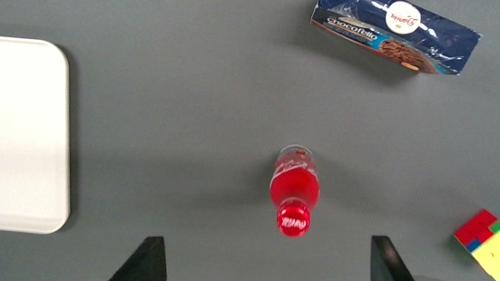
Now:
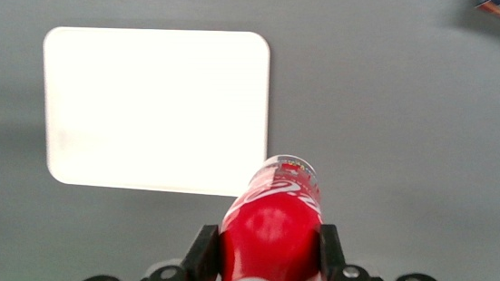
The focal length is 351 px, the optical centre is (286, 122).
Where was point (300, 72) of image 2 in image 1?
[108, 90]
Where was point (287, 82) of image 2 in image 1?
[92, 102]
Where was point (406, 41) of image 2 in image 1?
[229, 59]
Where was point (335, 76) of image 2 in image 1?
[148, 97]
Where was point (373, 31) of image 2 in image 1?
[191, 45]
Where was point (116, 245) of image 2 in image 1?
out of view
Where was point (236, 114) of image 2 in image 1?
[33, 137]
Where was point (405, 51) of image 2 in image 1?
[228, 70]
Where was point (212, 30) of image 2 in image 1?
[1, 34]
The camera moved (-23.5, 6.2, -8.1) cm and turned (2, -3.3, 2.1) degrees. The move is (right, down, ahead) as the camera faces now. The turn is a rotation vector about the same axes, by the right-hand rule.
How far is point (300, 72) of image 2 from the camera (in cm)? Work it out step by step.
In image 1: (108, 90)
Lens distortion: small
Without the rotation = (108, 90) rotated by (-2, 3.3, -2.1) degrees = (132, 109)
Parallax in x = 132 - 300 = -168 px
Pixels from centre = 132 - 286 = -154 px
Depth = (focal length × move right - pixels from centre × move ahead) / parallax = (351 × (-23.5) - (-154) × (-8.1)) / (-168) = (-8248.5 - 1247.4) / (-168) = -9495.9 / (-168) = 56.5 cm
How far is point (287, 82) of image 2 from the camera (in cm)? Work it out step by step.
In image 1: (92, 102)
Lens distortion: small
Without the rotation = (92, 102) rotated by (-2, 3.3, -2.1) degrees = (117, 121)
Parallax in x = 117 - 287 = -170 px
Pixels from centre = 117 - 286 = -169 px
Depth = (focal length × move right - pixels from centre × move ahead) / parallax = (351 × (-23.5) - (-169) × (-8.1)) / (-170) = (-8248.5 - 1368.9) / (-170) = -9617.4 / (-170) = 56.6 cm
